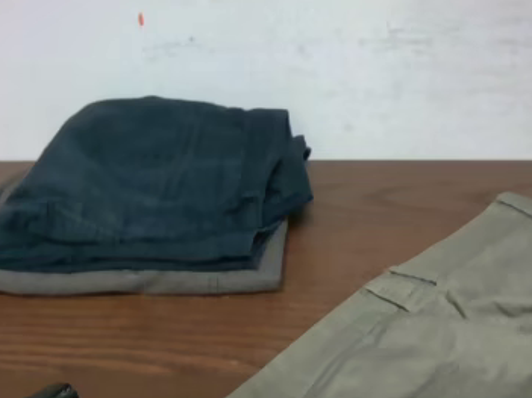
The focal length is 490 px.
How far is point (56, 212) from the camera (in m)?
0.382
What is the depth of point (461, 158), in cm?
61.4
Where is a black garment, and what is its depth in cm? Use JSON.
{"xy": [164, 185], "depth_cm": 45.2}
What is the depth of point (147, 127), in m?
0.514
